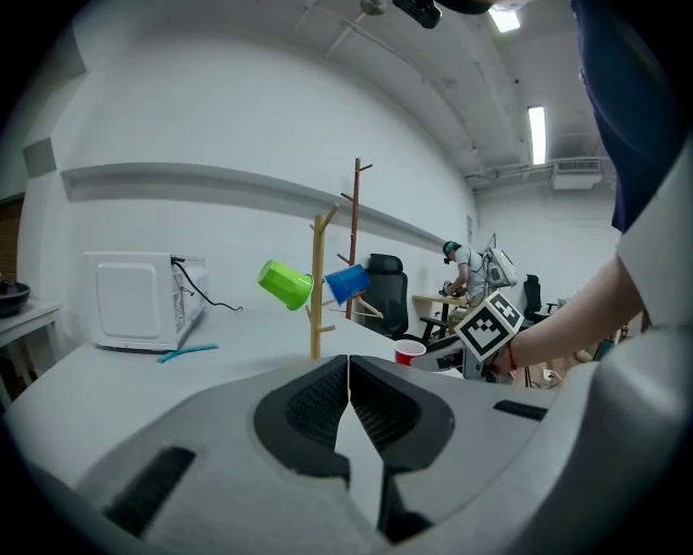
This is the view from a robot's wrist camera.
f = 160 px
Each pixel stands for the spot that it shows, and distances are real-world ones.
**Question:** Work out how far the spot at pixel (469, 166) is from the spot at pixel (216, 248).
**Answer:** About 389.1 centimeters

**Question:** How far is the spot at pixel (447, 229) to the spot at pixel (289, 151)?
**Answer:** About 221.9 centimeters

**Question:** Okay, how far behind the spot at pixel (216, 248) does the spot at pixel (447, 229) sit?
**Answer:** About 130.1 centimeters

